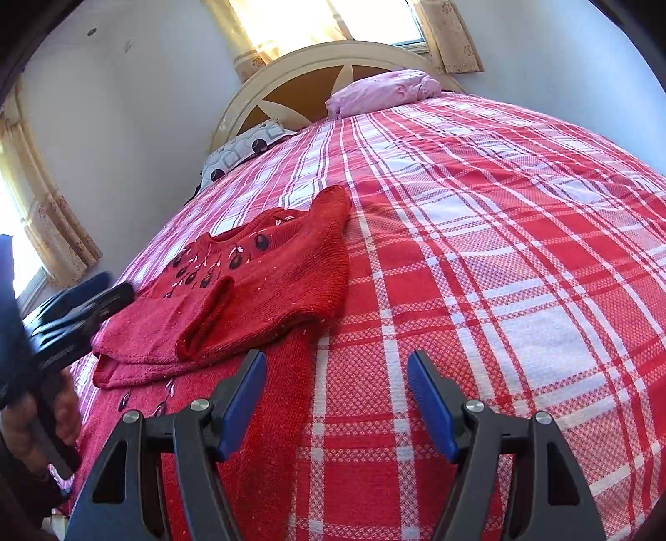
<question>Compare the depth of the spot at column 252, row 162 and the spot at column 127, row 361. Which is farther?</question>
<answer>spot at column 252, row 162</answer>
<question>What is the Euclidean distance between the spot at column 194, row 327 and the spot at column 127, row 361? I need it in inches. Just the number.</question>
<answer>6</answer>
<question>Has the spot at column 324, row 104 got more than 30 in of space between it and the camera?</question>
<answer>Yes.</answer>
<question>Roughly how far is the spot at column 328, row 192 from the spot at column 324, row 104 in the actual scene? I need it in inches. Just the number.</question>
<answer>59</answer>
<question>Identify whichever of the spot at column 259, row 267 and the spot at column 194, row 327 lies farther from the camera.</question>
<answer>spot at column 259, row 267</answer>
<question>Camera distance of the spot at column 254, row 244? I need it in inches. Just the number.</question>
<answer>12</answer>
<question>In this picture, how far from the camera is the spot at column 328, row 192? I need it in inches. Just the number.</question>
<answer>10</answer>
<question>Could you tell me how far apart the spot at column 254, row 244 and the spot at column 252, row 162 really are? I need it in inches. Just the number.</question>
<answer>39</answer>
